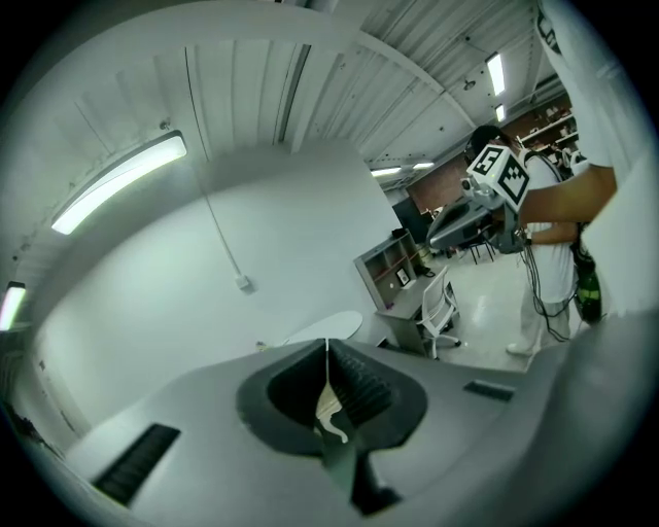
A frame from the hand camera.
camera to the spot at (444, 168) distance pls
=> 458 cm.
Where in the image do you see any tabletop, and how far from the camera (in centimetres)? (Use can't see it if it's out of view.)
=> (327, 328), 101 cm
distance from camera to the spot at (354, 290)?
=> 149 cm.
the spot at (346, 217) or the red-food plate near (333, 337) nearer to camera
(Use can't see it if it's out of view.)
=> can't see it
